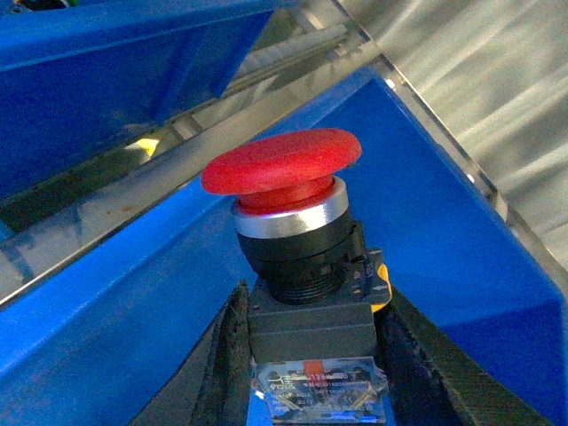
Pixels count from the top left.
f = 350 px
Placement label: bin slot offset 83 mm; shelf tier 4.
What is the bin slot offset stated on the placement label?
83 mm

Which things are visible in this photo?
A push button, gripper fingers and blue bins

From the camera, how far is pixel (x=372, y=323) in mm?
82

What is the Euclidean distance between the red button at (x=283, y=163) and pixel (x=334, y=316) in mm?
37

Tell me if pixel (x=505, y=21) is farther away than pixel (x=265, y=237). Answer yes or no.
Yes.

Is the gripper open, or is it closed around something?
Closed around an object

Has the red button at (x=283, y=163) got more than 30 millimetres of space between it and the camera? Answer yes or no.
Yes.

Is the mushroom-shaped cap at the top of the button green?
No, the mushroom-shaped cap is red.

